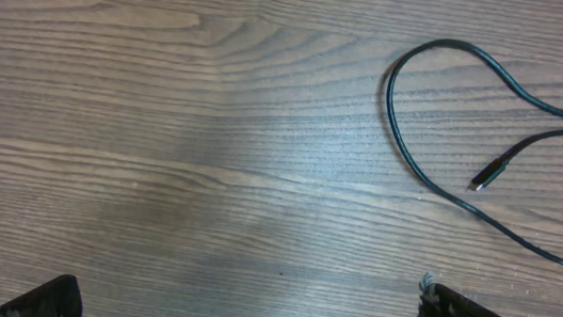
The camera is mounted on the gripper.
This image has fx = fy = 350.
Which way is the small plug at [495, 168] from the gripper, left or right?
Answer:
Right
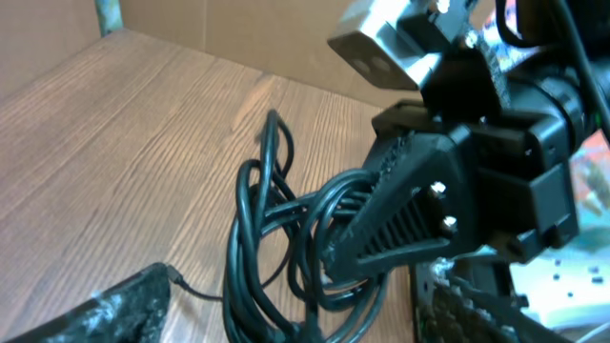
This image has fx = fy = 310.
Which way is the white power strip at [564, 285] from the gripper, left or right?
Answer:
Right
